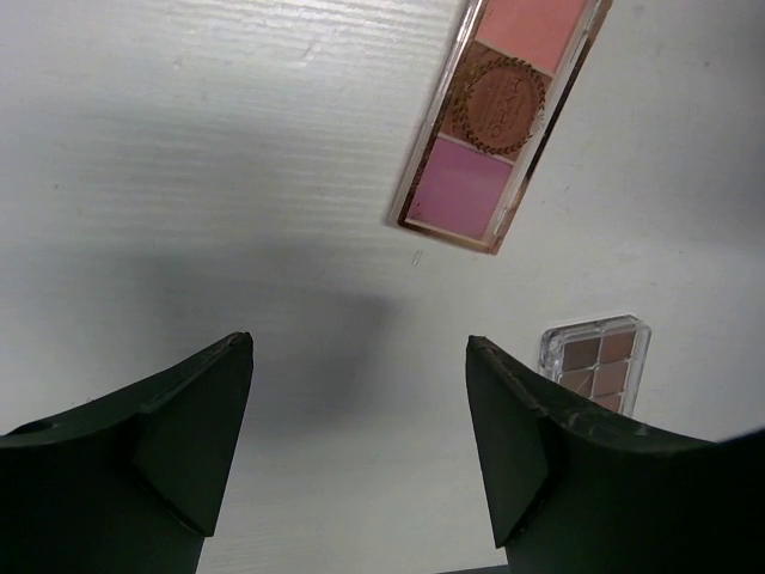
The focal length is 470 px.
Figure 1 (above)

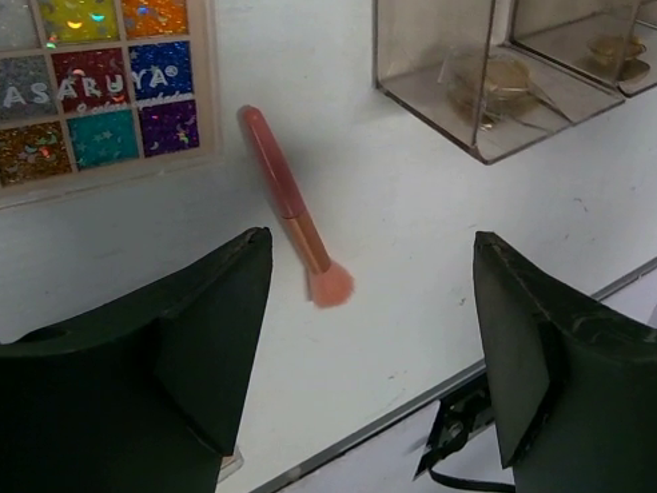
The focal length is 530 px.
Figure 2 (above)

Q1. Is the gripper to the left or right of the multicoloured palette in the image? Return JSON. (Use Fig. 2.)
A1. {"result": "right"}

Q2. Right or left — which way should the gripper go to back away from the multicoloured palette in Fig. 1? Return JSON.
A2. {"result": "left"}

